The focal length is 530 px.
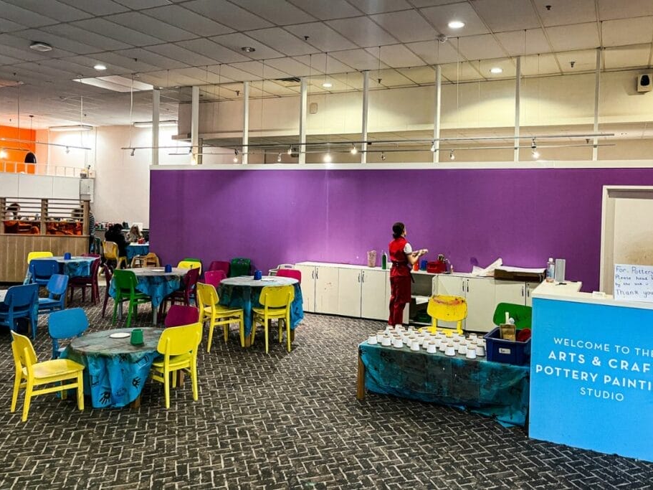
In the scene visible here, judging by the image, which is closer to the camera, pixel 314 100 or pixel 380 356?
pixel 380 356

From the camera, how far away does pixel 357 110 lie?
11.6m

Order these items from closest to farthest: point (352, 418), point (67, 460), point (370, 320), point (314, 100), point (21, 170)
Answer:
point (67, 460) → point (352, 418) → point (370, 320) → point (314, 100) → point (21, 170)

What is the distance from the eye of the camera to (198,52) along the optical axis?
9.34m

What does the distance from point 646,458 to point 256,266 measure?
27.4ft

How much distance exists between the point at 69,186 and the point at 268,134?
1072 cm

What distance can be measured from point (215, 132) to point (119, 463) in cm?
1027

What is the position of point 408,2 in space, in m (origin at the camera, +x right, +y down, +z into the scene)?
(1.04, -3.08, 6.76)

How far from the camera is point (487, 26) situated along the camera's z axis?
750cm

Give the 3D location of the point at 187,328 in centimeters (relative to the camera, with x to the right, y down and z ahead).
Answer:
(-138, 83, 534)

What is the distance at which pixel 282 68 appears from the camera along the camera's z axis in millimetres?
10216

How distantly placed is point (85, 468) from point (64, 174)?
1885 centimetres

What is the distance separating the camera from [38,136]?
21.3 meters

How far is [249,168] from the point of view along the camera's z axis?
448 inches

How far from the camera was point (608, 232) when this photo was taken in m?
8.26

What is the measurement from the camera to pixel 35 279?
10410mm

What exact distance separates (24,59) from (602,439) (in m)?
11.2

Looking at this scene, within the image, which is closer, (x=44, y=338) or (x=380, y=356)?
(x=380, y=356)

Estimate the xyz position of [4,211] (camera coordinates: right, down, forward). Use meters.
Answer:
(-7.84, -0.82, 13.23)

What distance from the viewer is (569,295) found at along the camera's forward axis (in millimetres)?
4562

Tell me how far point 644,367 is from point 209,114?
455 inches

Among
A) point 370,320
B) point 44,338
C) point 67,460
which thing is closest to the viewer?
point 67,460

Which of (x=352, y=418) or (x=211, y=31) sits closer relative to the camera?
(x=352, y=418)
